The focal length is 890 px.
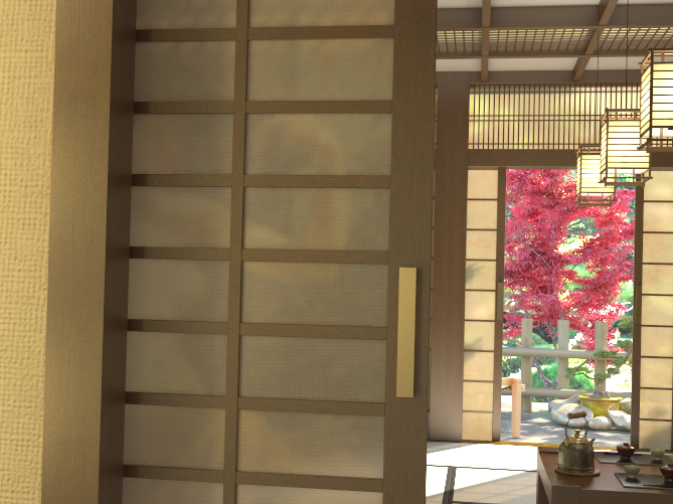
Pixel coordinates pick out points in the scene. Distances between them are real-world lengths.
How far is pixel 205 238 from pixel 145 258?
0.16 metres

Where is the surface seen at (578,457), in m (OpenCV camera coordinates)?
(1.18, 1.00, 4.31)

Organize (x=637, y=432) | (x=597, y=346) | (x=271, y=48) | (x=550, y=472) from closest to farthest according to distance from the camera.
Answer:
(x=271, y=48) → (x=550, y=472) → (x=637, y=432) → (x=597, y=346)

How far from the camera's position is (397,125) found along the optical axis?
2122 mm

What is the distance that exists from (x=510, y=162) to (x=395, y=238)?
5241 mm

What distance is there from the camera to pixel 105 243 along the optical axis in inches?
80.5

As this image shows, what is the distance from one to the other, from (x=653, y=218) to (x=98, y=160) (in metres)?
5.96

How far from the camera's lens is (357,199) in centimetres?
214

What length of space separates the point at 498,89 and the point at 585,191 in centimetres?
191

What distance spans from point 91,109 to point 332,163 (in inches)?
22.6

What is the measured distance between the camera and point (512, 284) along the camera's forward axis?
10355 millimetres

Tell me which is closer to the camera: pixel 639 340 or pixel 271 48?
pixel 271 48

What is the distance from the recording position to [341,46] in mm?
2161

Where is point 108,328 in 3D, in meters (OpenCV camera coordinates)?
(-0.53, 0.18, 2.06)

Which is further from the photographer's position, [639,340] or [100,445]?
[639,340]

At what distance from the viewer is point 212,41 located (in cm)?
221

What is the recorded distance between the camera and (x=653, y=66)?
132 inches

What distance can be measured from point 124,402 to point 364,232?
0.71 metres

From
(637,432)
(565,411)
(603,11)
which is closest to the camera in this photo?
(603,11)

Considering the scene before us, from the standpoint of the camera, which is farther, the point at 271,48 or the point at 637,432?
the point at 637,432

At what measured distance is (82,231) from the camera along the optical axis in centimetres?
206

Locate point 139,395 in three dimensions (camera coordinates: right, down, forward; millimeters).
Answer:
(-487, 356, 2202)

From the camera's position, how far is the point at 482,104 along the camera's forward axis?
7.29 m
